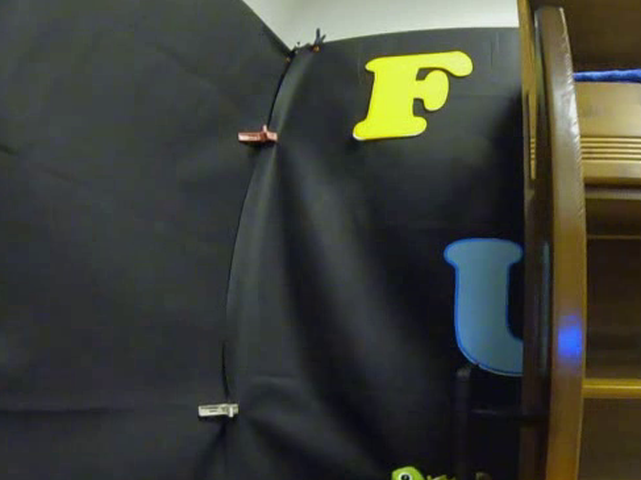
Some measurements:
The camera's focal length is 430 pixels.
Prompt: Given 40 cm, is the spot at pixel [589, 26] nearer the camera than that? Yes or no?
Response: No.

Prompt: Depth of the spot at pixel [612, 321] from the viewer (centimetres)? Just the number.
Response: 57.4

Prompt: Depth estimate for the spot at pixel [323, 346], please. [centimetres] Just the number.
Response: 92.3

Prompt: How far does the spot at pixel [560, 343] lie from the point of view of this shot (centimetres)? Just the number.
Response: 10.4

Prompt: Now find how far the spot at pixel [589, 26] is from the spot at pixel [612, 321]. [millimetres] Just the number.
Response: 705

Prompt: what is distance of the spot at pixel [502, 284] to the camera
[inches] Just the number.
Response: 30.4

